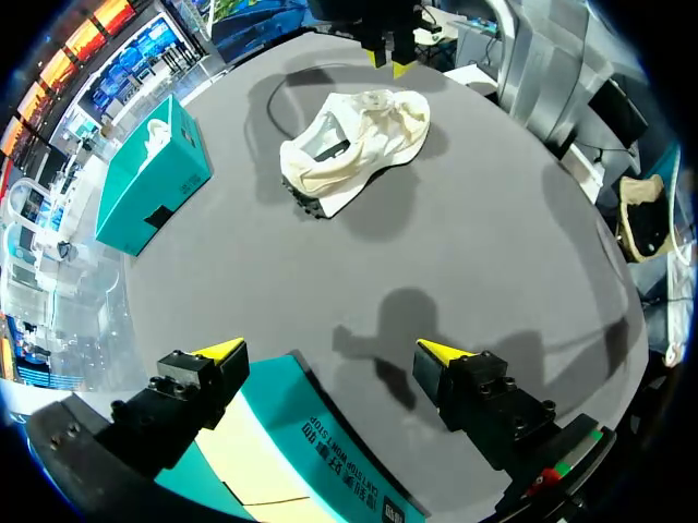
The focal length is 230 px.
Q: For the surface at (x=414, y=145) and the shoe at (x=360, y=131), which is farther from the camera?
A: surface at (x=414, y=145)
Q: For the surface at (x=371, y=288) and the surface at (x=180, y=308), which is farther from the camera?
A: surface at (x=180, y=308)
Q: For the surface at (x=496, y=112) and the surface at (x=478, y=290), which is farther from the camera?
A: surface at (x=496, y=112)
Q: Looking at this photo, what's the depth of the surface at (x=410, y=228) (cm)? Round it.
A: 31
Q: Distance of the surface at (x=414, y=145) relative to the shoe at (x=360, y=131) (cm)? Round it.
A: 11
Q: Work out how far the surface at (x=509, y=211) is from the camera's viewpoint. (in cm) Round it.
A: 28
